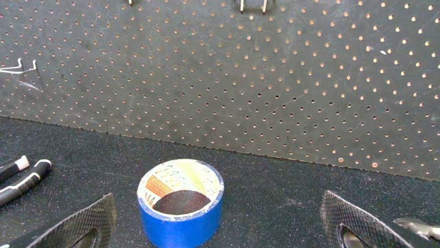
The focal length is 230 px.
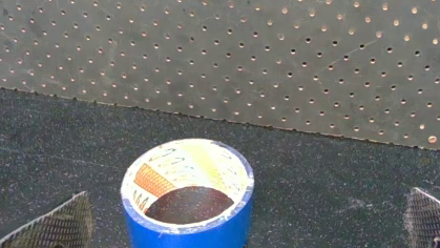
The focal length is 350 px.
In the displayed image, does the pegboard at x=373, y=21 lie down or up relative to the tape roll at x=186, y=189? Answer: up
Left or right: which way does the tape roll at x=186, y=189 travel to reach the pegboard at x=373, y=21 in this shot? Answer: right
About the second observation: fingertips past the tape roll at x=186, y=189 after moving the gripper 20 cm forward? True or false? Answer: true
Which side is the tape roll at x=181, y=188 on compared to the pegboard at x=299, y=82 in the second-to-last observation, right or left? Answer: left
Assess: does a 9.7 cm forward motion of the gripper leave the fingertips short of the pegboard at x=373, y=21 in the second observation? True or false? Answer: true
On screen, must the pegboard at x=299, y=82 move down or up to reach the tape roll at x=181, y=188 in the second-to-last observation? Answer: down
